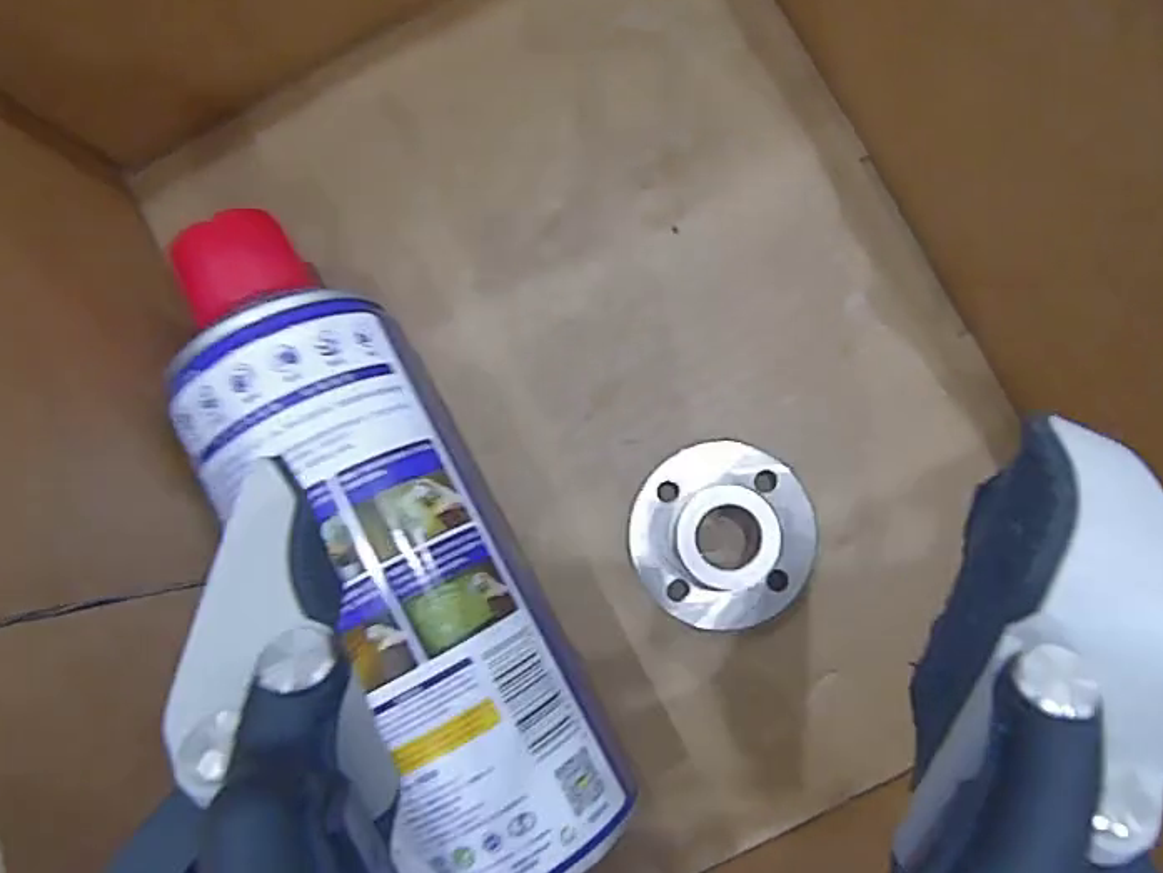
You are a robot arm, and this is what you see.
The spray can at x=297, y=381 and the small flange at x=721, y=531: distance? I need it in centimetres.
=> approximately 12.7 cm
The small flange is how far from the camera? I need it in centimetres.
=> approximately 24.6 cm
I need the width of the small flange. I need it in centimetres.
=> approximately 5.8 cm
